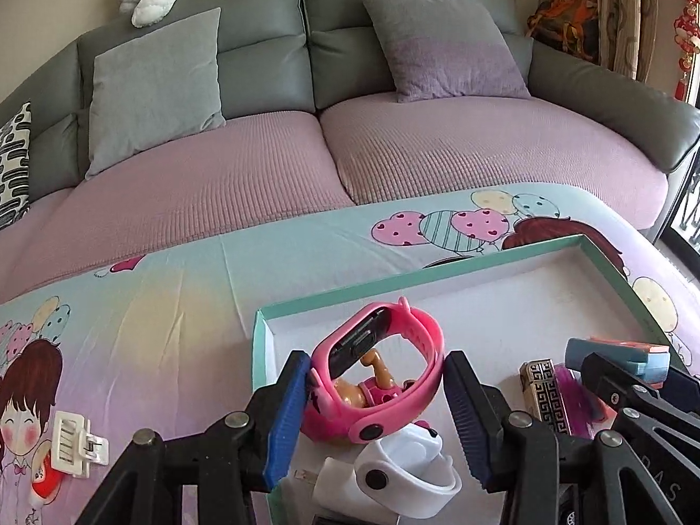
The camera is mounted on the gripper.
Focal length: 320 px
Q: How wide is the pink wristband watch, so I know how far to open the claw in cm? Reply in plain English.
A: The pink wristband watch: about 4.8 centimetres.
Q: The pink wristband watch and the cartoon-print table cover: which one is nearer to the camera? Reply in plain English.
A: The pink wristband watch is in front.
